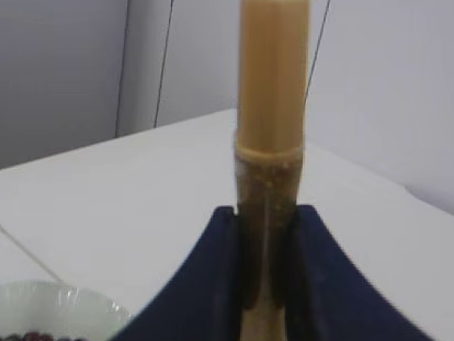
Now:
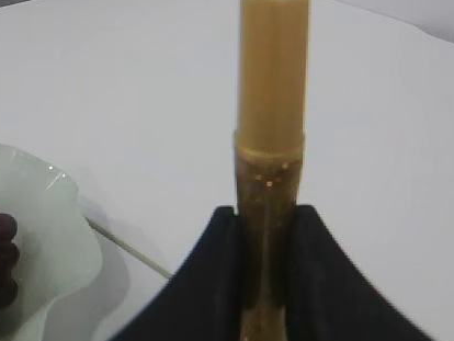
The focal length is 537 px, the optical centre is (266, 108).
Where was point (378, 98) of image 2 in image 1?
[365, 255]
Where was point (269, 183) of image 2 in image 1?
moved
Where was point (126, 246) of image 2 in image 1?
out of view
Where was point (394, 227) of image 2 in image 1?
out of view
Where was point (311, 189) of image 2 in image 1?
hidden
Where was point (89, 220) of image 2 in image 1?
out of view
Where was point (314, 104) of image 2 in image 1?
hidden
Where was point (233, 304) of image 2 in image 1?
on the gripper
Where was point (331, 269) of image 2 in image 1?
on the gripper
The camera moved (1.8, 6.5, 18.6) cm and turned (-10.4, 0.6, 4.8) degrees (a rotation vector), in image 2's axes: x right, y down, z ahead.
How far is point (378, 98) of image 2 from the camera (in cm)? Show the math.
Match in image 1: (365, 255)
Lens distortion: small
Without the rotation = (365, 255) rotated by (10.4, -0.6, -4.8) degrees = (364, 146)
Shift in y = 146 - 98 = 48 px
Pixels from centre = 146 - 108 = 38 px
Depth = (focal length × move down - pixels from centre × move ahead) / shift = (537 × 6.5 - 38 × 18.6) / 48 = (3490.5 - 706.8) / 48 = 2783.7 / 48 = 58.0 cm
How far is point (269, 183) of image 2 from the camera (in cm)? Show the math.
Match in image 1: it moved, so can't triangulate
Estimated depth ≈ 10.2 cm
